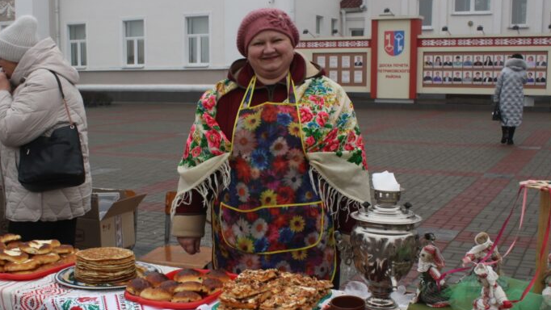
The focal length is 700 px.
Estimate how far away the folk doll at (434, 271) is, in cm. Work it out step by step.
Opposite edges: (427, 235), (433, 306)
Actual size ≈ 21.9 cm
Size in pixels = √((433 - 427)² + (306 - 235)²) = 71 px
Distance = focal length · actual size / size in pixels = 700 · 21.9 / 71 = 215.9 cm
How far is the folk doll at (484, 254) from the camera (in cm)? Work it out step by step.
Opposite edges: (479, 232), (498, 271)
Actual size ≈ 13.5 cm
Size in pixels = √((498 - 479)² + (271 - 232)²) = 43 px
Distance = focal length · actual size / size in pixels = 700 · 13.5 / 43 = 219.8 cm
